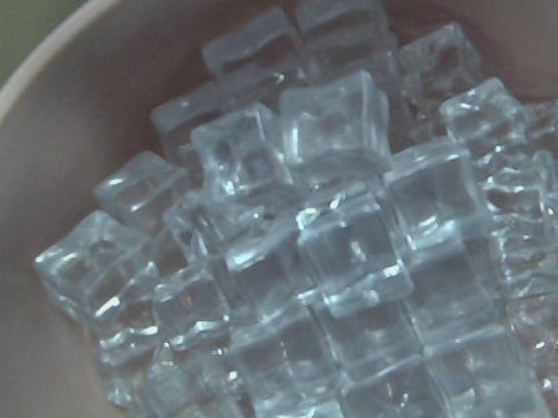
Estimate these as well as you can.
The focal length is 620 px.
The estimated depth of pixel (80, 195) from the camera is 17.2cm.
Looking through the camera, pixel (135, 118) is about 17.1cm away.
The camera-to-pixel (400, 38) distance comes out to 16.8cm.
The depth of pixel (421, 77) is 16.7cm.
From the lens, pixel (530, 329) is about 17.8cm away.
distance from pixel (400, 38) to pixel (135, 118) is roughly 7.6cm
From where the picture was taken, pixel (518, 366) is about 17.6cm away.
